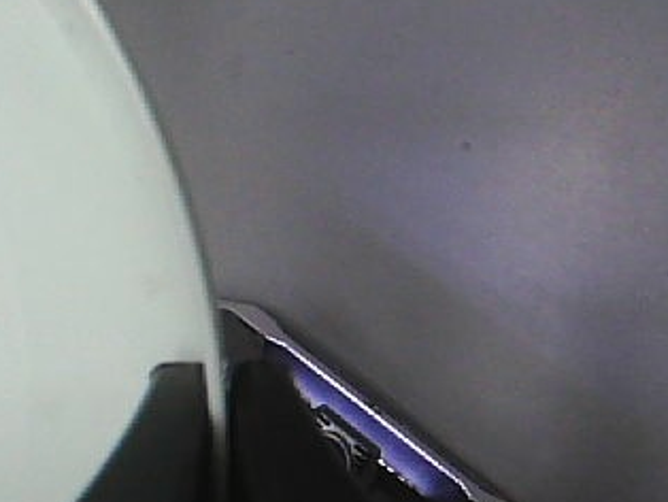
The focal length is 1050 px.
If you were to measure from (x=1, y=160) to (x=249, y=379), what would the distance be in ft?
0.161

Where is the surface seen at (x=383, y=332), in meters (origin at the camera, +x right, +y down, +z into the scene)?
(0.049, 0.081, 1.066)

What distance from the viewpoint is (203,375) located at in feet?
0.361

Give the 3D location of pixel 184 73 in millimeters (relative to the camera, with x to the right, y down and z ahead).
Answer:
(-160, -191, 1103)

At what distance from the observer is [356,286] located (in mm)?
1071

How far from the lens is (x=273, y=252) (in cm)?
108.1

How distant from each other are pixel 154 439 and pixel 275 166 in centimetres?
100.1

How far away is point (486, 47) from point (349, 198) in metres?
0.202

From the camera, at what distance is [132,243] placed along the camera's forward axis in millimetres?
131

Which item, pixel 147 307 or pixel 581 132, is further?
pixel 581 132

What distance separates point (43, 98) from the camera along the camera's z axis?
0.431 feet

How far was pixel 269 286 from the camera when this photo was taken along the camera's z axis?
1.076 m

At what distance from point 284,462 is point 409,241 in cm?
97.3

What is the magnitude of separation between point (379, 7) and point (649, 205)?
32.5 cm

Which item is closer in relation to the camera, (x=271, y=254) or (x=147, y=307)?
(x=147, y=307)

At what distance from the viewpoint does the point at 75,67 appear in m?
0.130

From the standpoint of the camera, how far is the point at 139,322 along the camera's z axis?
0.132 m

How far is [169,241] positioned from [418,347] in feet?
3.085

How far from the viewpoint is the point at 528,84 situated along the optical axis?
1045mm

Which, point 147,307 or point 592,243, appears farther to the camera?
point 592,243

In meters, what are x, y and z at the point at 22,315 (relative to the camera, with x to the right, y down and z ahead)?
(-0.041, 0.009, 0.136)
